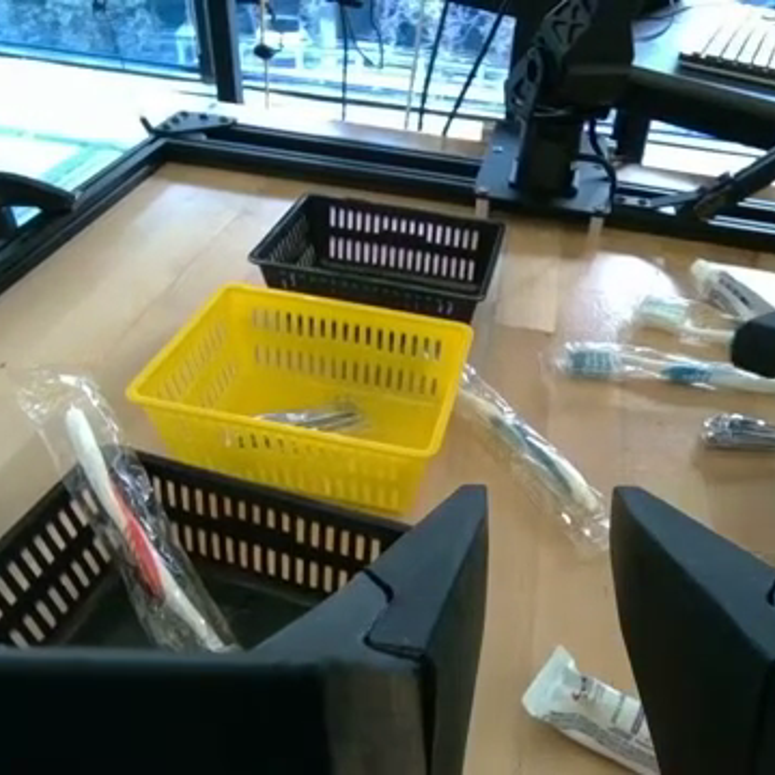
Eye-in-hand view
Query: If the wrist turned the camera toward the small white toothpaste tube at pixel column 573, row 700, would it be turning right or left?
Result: Right
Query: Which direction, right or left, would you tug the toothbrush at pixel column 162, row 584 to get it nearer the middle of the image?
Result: Right
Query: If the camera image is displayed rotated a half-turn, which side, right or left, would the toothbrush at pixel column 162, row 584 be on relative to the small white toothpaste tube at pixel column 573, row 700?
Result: Right
